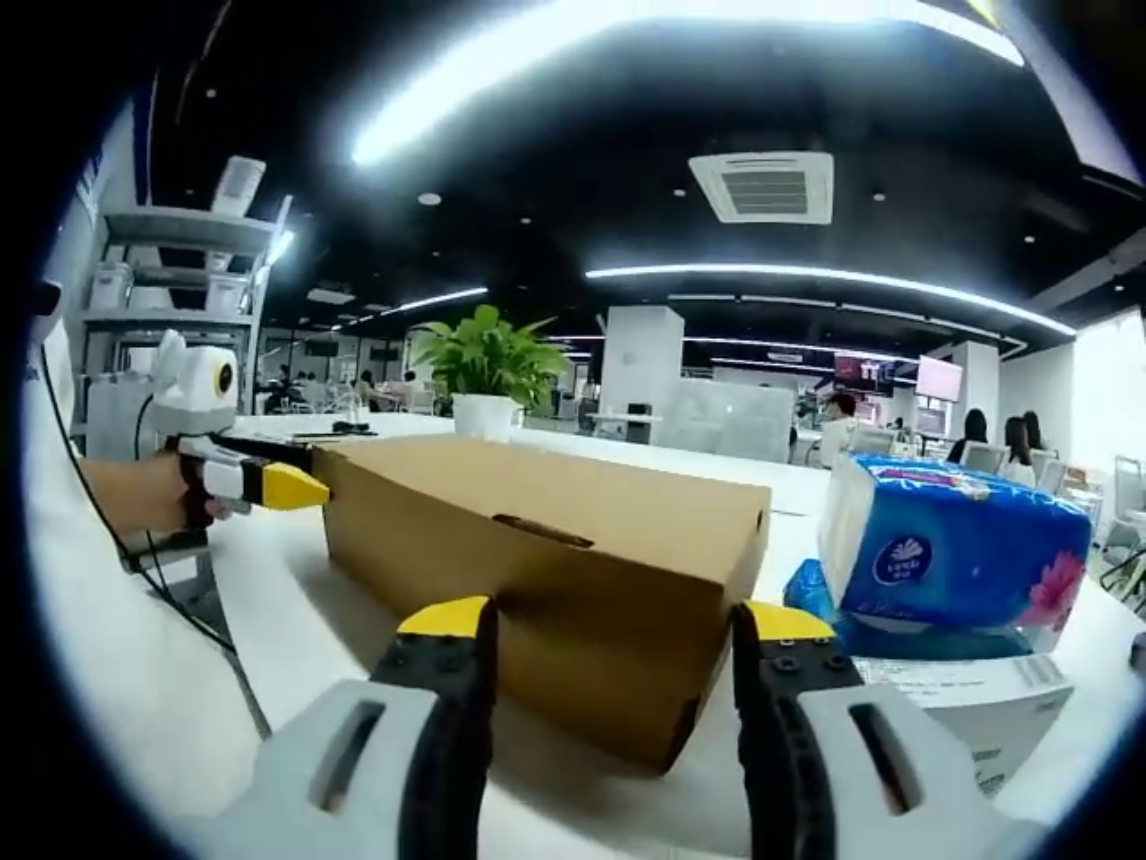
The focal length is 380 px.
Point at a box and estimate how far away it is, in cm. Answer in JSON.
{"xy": [615, 565], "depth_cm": 9.5}
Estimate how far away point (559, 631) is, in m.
0.107
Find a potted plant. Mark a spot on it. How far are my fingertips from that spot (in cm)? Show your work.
Where the fingertips would meet: pixel (635, 591), depth: about 12.8 cm
Potted plant: pixel (495, 368), depth: about 80.2 cm
Forward = object depth - fingertip depth = 80.2 - 12.8 = 67.4 cm
Right of the fingertips: about -25.3 cm
Down from the fingertips: about -20.8 cm
Distance = sqrt(forward^2 + right^2 + down^2) = sqrt(67.4^2 + (-25.3)^2 + (-20.8)^2) = 74.9 cm
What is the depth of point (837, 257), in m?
2.939
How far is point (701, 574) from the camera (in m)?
0.088
